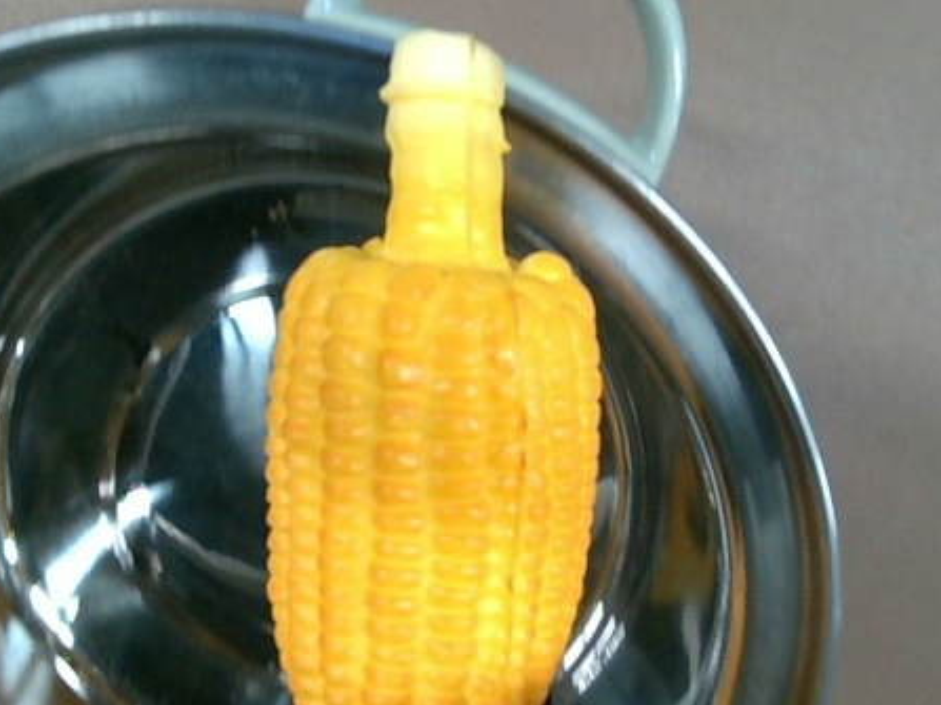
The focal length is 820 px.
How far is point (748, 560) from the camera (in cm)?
17.1
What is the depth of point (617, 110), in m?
0.265
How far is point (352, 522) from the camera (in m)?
0.113
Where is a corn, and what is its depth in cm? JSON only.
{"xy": [432, 407], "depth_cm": 10.8}
